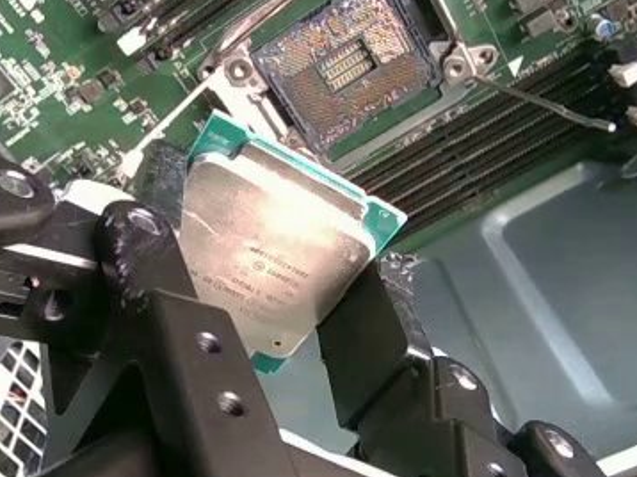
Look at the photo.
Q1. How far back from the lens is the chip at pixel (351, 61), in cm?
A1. About 27.6 cm.

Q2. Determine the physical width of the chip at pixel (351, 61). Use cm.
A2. About 6.0 cm.

